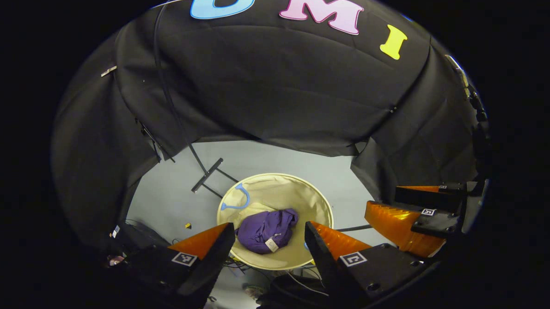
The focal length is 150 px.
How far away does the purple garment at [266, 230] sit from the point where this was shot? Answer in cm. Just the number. 46.0
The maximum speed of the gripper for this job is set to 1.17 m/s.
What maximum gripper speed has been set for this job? 1.17 m/s
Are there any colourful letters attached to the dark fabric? Yes, colourful letters are visible on the dark fabric.
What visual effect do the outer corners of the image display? The outer corners are completely black, as is typical of a wide-angle or fisheye lens.
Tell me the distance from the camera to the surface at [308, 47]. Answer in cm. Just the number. 45.9
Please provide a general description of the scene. A wide-angle view looks down on a round, cream-coloured container with crumpled fabric inside, standing on a grey surface. Dark fabric panels surround the area, with colourful letters along the top. Black gripper parts with orange fingers extend into the view from the lower part of the image.
